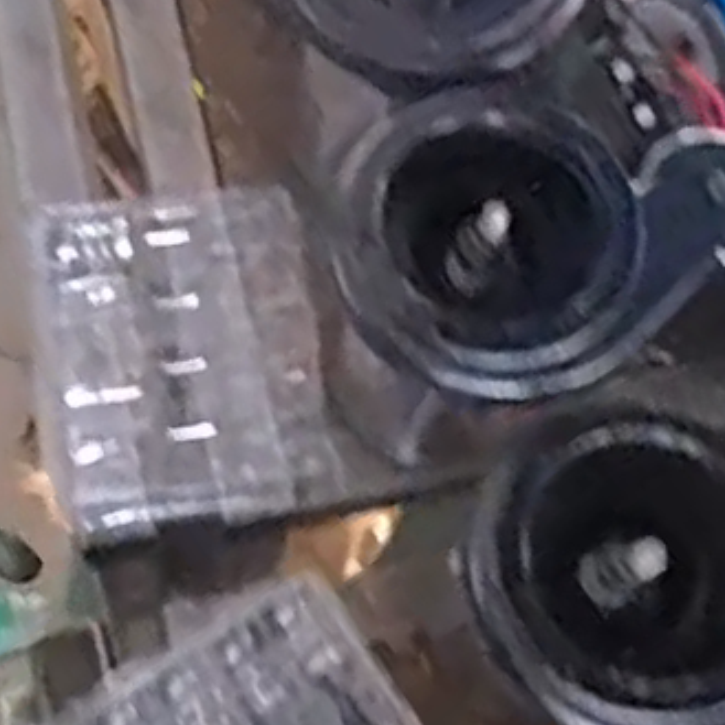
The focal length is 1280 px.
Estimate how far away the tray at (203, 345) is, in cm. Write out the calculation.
Edges: (184, 199), (184, 523)
Real span ≈ 16.2 cm
Span in pixels = 523 - 199 = 324 px
Depth = focal length · real span / span in pixels = 1280 · 16.2 / 324 = 64.0 cm
